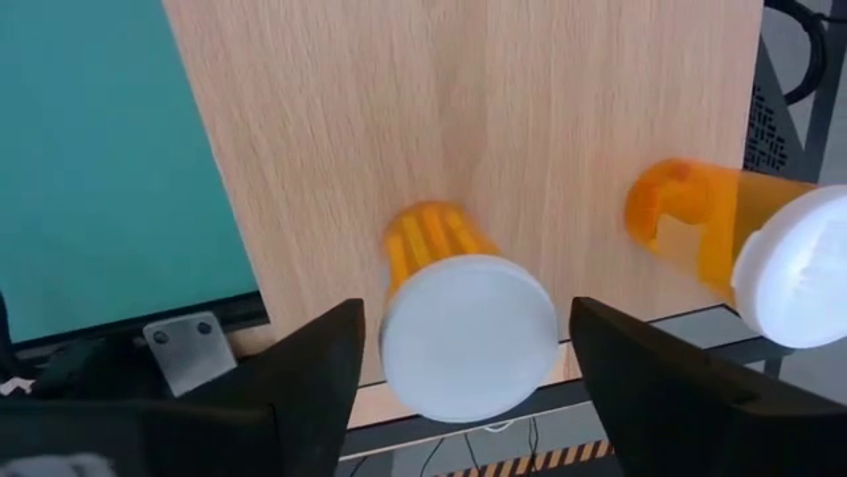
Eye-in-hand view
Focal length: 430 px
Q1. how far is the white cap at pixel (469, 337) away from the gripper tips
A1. roughly 1.2 cm

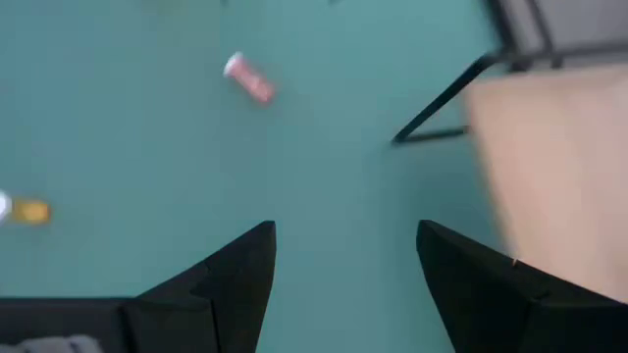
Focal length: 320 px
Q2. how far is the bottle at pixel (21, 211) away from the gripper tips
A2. roughly 34.6 cm

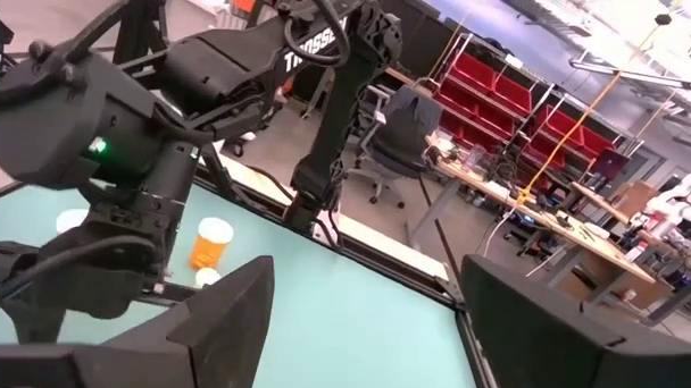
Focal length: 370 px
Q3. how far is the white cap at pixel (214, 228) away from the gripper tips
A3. roughly 42.5 cm

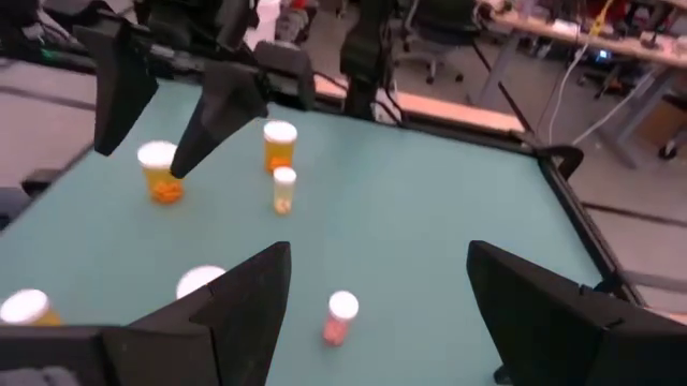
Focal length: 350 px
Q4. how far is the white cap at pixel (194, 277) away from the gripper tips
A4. roughly 23.5 cm

